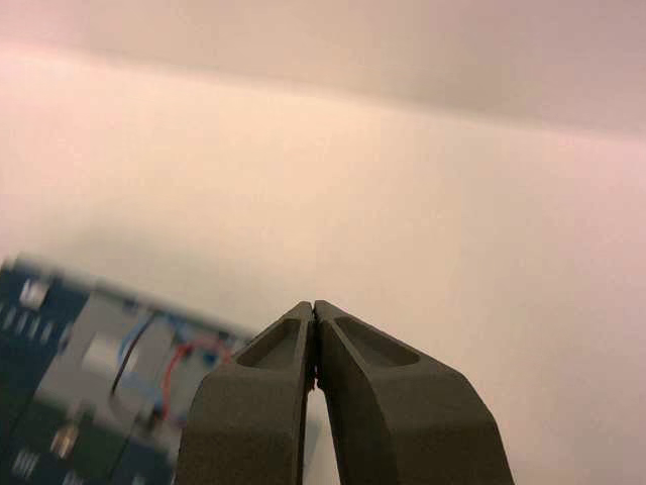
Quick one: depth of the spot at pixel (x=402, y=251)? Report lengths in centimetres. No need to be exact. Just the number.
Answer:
51
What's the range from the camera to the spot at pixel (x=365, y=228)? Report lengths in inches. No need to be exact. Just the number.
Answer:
21
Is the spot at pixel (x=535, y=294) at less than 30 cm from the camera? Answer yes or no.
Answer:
No
